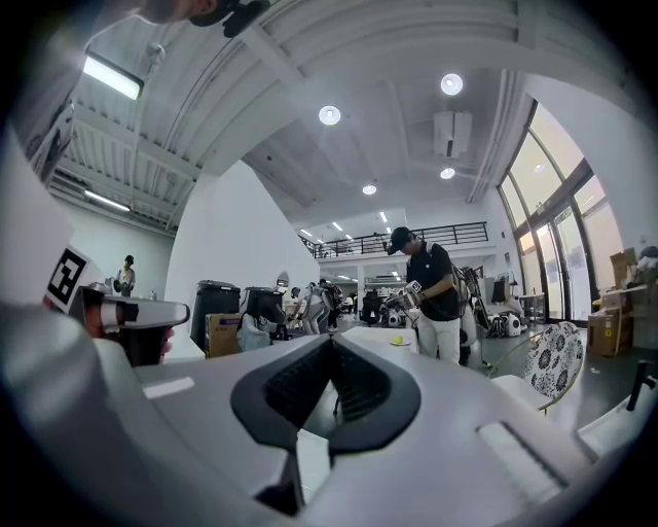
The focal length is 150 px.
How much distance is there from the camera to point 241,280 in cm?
250.2

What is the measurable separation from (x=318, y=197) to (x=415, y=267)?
704.3 centimetres

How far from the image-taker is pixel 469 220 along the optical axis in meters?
4.675

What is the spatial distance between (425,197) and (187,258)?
7.388 meters

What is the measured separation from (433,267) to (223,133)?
239.8cm

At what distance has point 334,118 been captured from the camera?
2.933 m

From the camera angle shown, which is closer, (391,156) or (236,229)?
(236,229)

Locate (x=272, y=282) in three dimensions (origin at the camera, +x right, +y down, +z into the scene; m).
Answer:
(-1.306, 0.489, 3.263)

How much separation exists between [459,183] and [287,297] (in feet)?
23.688

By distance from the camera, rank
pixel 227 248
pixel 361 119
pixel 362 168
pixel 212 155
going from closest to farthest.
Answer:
pixel 212 155, pixel 227 248, pixel 361 119, pixel 362 168

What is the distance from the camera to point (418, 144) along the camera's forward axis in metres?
3.940

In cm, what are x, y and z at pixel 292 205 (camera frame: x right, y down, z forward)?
(-209.1, -285.9, 772.6)

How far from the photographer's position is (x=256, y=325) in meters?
1.510

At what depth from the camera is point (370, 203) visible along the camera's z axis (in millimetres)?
6618

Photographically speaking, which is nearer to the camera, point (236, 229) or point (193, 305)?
point (193, 305)

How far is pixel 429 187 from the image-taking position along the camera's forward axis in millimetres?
5424

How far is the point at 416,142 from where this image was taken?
12.785 ft
